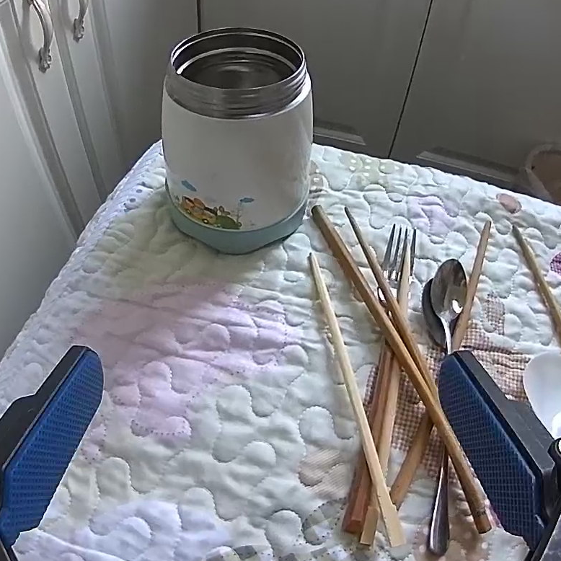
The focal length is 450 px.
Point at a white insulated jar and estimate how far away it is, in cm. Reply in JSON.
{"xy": [237, 101], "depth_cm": 22.9}
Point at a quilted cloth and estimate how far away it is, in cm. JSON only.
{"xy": [189, 544], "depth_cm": 19.1}
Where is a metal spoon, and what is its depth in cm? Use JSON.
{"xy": [445, 293], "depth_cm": 28.1}
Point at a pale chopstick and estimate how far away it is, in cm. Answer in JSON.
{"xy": [389, 514], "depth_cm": 19.3}
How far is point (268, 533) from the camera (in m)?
0.198
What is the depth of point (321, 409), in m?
0.245
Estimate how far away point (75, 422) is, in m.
0.093
